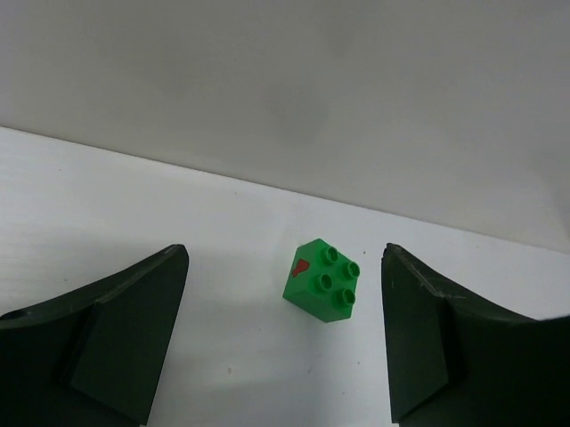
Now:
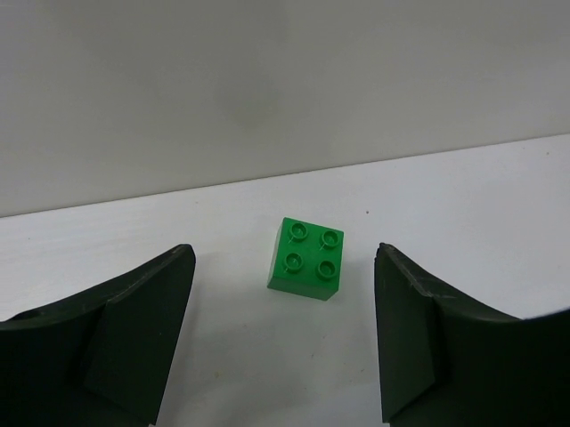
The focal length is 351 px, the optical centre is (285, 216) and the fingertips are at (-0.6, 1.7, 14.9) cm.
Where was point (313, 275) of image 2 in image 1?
[334, 298]
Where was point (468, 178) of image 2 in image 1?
[432, 249]
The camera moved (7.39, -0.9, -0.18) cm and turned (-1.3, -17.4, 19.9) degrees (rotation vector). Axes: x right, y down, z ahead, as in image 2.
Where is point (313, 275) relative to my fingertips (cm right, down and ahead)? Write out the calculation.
In image 1: (334, 298)
Lens distortion: small
Without the rotation = (334, 298) rotated by (1.3, 17.4, -19.9) degrees = (476, 255)
Disparity in x = 476 - 313 = 163 px
Pixels from centre = 476 - 285 = 191 px
Depth = (focal length * move right - pixels from centre * move ahead) / disparity = (351 * 7.39 - 191 * (-0.18)) / 163 = (2593.89 - (-34.38)) / 163 = 2628.27 / 163 = 16.1 cm
Right of the camera = (x - centre x) * depth / focal length = (313 - 285) * 16.1 / 351 = 1.3 cm
Down from the camera = (y - centre y) * depth / focal length = (275 - 216) * 16.1 / 351 = 2.7 cm
Offset = (right, down, depth) - fingertips = (1.3, 2.7, 16.1) - (-0.6, 1.7, 14.9) = (1.9, 1.0, 1.2) cm
Between the fingers? maybe
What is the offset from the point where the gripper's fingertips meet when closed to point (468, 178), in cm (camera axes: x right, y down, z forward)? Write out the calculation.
In image 1: (432, 249)
Lens distortion: small
Without the rotation = (432, 249) rotated by (1.3, 17.4, -19.9) degrees = (580, 163)
Disparity in x = 580 - 468 = 112 px
Pixels from centre = 580 - 285 = 295 px
Depth = (focal length * move right - pixels from centre * move ahead) / disparity = (351 * 7.39 - 295 * (-0.18)) / 112 = (2593.89 - (-53.1)) / 112 = 2646.99 / 112 = 23.6 cm
Right of the camera ≈ 12.5 cm
Down from the camera ≈ -2.6 cm
Offset = (right, down, depth) - fingertips = (12.5, -2.6, 23.6) - (-0.6, 1.7, 14.9) = (13.1, -4.3, 8.7) cm
Between the fingers? no
